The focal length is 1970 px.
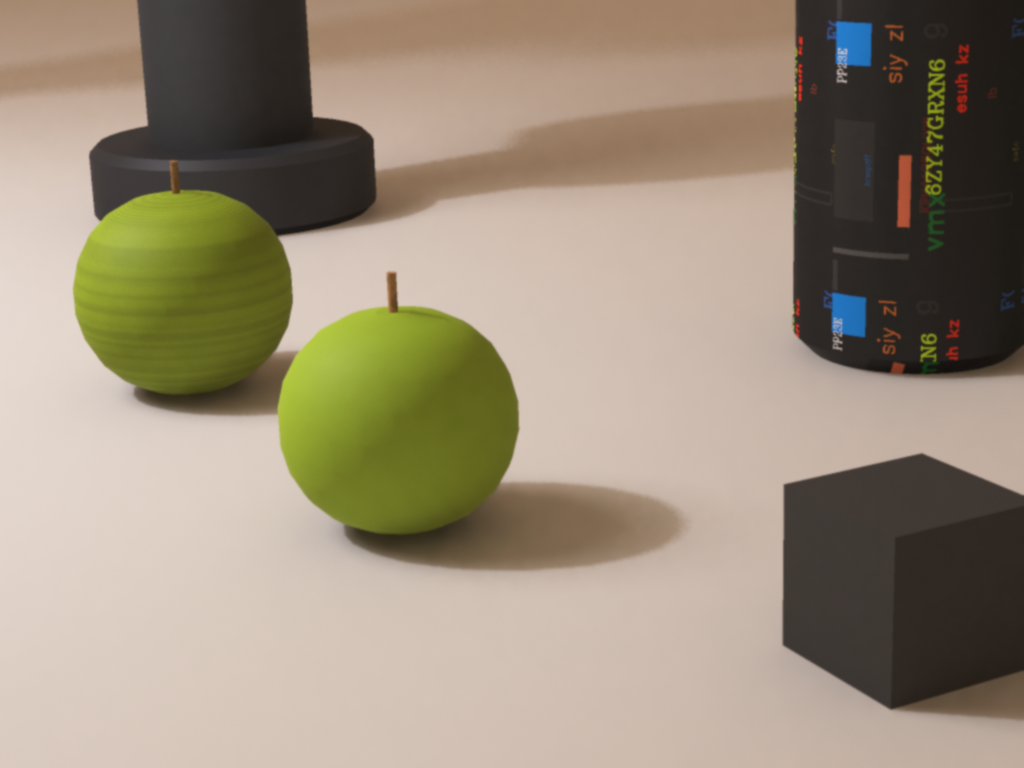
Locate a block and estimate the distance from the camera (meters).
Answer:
[904,578], 0.392 meters

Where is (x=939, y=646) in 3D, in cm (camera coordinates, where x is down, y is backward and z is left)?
(5.4, -40.1, -8.7)

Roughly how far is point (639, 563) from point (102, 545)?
138 mm

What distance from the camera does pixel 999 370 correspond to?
625 millimetres

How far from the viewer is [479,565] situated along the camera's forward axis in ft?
1.577

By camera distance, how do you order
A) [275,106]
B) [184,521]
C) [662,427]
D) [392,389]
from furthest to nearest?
[275,106], [662,427], [184,521], [392,389]

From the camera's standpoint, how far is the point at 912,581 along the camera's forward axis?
0.393 metres

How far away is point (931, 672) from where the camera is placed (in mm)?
402

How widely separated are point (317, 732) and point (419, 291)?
14.50 inches

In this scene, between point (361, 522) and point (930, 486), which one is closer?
point (930, 486)

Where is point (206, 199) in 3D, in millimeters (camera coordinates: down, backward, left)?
(-58, -613, 95)

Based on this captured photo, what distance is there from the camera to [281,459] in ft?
1.848

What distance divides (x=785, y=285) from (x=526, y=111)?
17.92 inches

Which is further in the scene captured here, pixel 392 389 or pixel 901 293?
pixel 901 293

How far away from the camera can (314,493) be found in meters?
0.488

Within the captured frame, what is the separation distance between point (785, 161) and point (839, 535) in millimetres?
602

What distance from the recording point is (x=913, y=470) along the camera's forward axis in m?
0.425

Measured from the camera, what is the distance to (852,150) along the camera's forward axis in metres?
0.607
